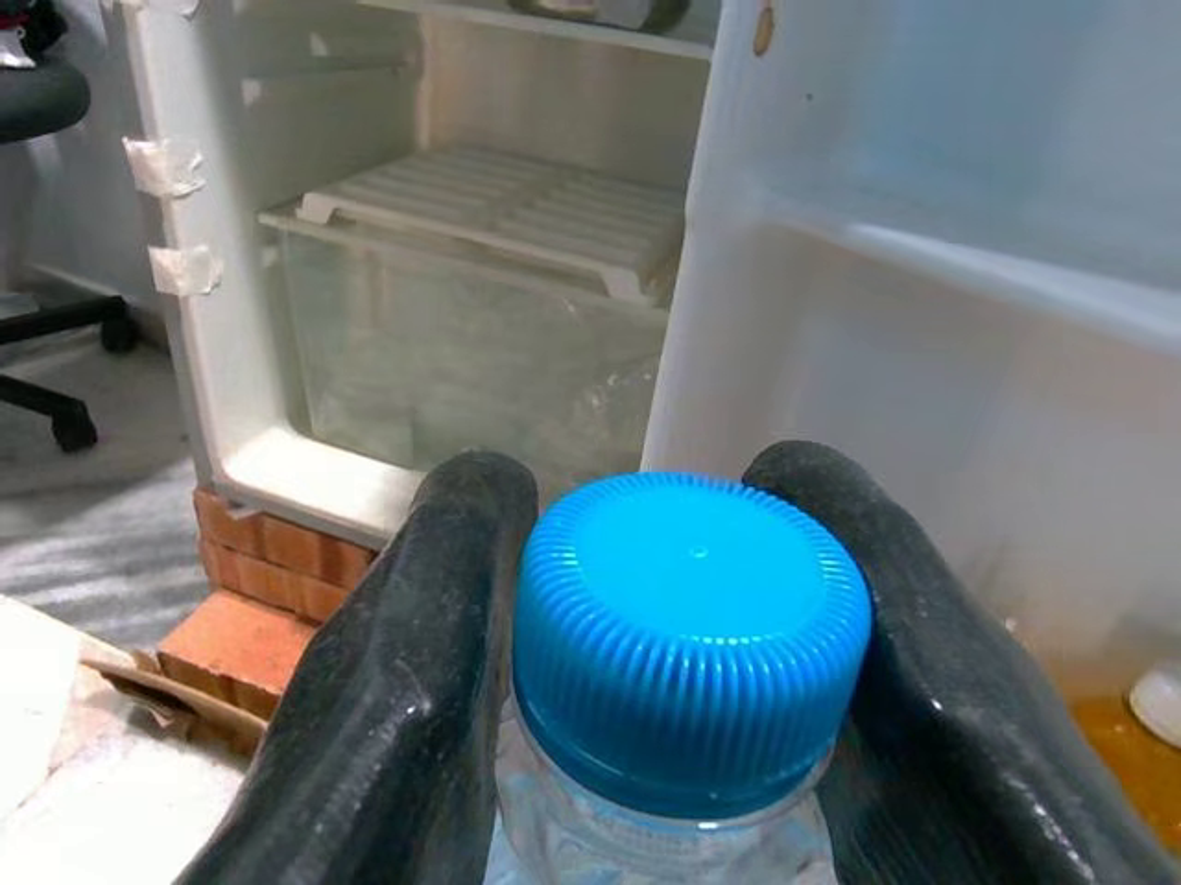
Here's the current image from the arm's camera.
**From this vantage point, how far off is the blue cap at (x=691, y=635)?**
The blue cap at (x=691, y=635) sits about 2.4 inches away.

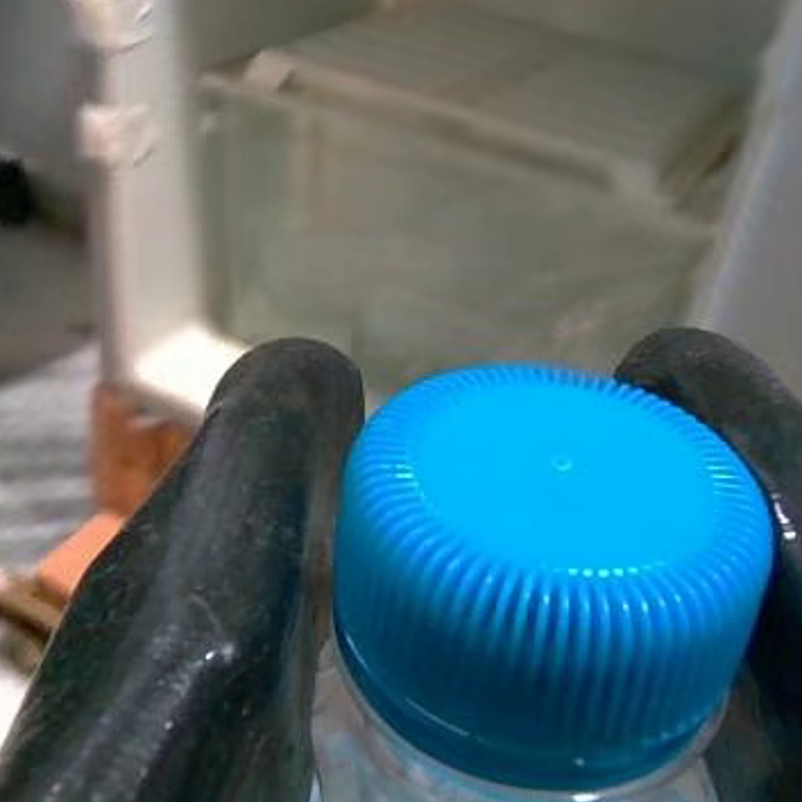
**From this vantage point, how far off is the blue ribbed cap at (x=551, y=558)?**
The blue ribbed cap at (x=551, y=558) sits about 2.3 inches away.

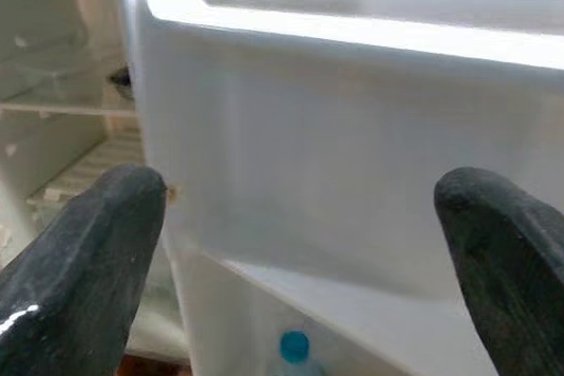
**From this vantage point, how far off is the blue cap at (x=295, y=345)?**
The blue cap at (x=295, y=345) sits about 17.8 inches away.

